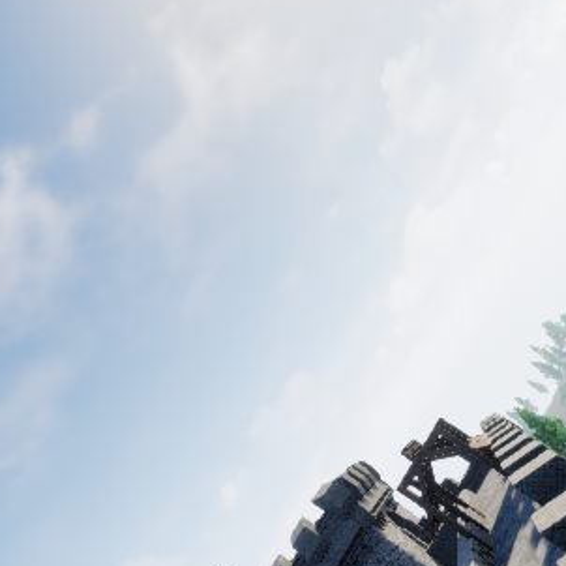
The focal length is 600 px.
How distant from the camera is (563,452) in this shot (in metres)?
40.4

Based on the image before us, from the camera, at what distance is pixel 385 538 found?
33.6 metres

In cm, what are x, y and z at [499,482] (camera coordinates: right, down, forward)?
(1166, 1054, 3042)

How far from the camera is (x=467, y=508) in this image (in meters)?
28.0

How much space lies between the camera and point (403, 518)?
39299 millimetres

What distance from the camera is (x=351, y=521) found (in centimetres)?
3371

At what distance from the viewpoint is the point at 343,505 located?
33699 mm

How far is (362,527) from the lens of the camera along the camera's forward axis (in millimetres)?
33503

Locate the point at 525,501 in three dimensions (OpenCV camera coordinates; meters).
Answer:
(9.43, 8.34, 21.88)

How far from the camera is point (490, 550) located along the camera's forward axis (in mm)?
22249

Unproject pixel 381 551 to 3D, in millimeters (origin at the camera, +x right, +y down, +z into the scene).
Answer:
(5854, 15144, 33402)

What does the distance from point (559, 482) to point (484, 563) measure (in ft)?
26.4

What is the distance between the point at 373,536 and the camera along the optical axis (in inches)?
1326

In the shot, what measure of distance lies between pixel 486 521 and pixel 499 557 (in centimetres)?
684
